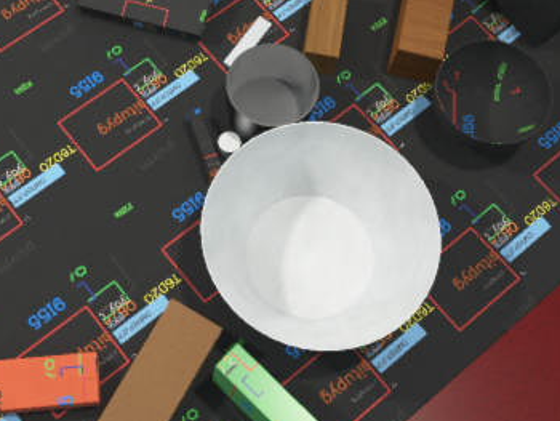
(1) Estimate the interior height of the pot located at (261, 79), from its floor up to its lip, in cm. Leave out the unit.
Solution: 7
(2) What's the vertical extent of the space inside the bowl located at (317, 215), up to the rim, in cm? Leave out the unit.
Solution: 8
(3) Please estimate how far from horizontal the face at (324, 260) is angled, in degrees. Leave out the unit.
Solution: 0
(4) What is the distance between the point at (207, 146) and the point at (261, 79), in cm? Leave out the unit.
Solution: 12
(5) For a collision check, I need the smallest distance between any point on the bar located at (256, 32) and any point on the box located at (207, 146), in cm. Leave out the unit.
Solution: 7
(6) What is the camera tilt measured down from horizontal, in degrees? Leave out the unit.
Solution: 69
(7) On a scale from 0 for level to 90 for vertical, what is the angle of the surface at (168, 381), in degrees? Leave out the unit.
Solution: 10
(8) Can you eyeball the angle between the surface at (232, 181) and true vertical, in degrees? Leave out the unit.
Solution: 29
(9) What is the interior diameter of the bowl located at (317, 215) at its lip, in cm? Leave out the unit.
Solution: 24
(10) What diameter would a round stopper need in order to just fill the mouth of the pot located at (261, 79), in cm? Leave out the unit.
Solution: 10
